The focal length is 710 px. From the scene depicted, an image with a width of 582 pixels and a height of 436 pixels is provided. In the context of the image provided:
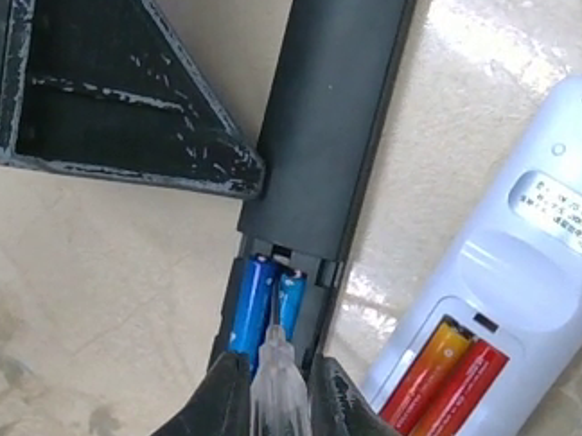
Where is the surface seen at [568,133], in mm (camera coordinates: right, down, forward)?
(71, -21, 183)

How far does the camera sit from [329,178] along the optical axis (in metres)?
0.224

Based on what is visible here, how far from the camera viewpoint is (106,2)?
0.640ft

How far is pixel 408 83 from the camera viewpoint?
0.741ft

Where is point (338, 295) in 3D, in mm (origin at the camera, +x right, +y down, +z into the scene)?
(16, 26, 233)

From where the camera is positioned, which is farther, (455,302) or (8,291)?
(8,291)

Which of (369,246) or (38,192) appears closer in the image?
(369,246)

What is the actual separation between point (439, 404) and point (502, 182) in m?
0.064

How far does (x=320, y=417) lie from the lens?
0.349 feet

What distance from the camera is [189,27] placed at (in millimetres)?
266

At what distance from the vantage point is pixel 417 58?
0.225 meters

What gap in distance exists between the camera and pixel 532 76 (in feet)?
0.683

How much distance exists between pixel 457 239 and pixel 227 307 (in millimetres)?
84

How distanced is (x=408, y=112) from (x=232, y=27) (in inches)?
2.92

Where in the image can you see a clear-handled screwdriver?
(281, 404)

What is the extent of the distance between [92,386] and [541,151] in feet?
0.635

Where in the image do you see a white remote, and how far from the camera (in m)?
(563, 257), 0.181 m

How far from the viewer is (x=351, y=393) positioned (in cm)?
11.7

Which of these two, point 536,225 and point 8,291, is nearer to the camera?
point 536,225
